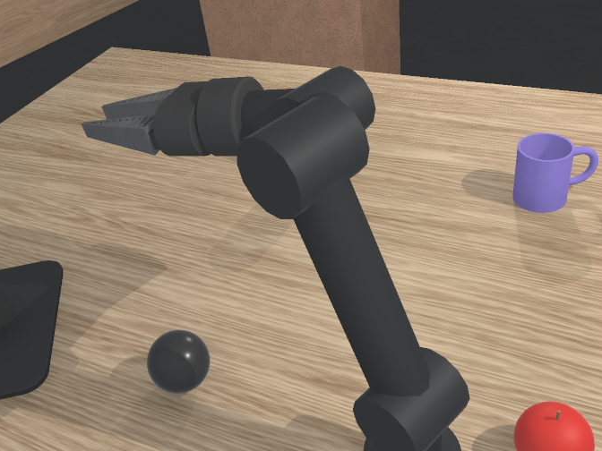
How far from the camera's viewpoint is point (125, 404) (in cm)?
70.5

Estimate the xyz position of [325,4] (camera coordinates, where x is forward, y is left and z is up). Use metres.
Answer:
(2.130, -0.076, 0.685)

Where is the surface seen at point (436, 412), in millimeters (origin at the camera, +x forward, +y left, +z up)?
(524, -103, -142)

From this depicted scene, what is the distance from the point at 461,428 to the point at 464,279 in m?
0.203

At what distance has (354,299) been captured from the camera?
494 millimetres

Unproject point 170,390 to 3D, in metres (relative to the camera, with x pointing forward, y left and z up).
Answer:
(0.683, 0.130, -0.165)

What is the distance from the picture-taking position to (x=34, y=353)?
0.763 m

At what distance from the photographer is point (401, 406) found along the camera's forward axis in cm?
51.6

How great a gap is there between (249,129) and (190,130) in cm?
5.4

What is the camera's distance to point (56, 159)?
1.120 m

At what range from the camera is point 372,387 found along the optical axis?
0.535m

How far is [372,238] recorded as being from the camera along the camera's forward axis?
49.5cm

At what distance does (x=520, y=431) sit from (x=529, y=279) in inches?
9.53

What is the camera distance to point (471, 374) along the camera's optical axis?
2.261ft

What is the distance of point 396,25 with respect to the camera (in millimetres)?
2414

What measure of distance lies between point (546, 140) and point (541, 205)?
3.31 inches

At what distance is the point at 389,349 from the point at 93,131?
0.381 m
